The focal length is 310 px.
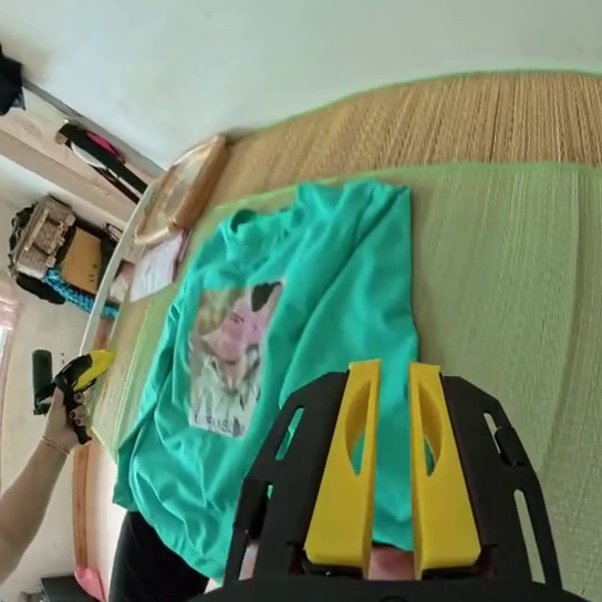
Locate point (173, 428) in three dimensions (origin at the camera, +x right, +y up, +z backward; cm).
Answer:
(-29.9, -26.2, -64.8)

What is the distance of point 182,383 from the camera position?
0.686 m

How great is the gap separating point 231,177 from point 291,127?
234 millimetres

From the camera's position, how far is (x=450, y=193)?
443 mm

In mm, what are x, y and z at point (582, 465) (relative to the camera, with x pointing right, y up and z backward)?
(274, -154, -190)

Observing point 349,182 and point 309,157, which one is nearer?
point 349,182

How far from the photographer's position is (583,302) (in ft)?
0.845

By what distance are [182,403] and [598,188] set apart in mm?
859

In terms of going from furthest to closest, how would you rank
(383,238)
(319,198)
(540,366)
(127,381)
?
(127,381) → (319,198) → (383,238) → (540,366)

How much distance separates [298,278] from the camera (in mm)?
545

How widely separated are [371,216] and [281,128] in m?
0.612

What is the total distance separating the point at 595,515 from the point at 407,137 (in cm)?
67.5

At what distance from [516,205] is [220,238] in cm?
66.8

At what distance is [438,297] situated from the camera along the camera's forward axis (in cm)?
38.5

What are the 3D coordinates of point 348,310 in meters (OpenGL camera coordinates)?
(0.067, -0.013, -0.450)

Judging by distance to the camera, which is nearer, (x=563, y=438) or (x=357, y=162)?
(x=563, y=438)

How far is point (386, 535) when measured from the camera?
0.886 ft

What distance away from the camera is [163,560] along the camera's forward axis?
540mm

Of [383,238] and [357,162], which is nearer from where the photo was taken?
[383,238]

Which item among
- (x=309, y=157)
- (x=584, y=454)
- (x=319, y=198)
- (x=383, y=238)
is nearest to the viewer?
(x=584, y=454)

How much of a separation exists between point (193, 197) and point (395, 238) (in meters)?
0.762

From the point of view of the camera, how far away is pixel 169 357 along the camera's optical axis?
2.469ft

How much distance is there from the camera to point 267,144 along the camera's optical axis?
92.8 centimetres
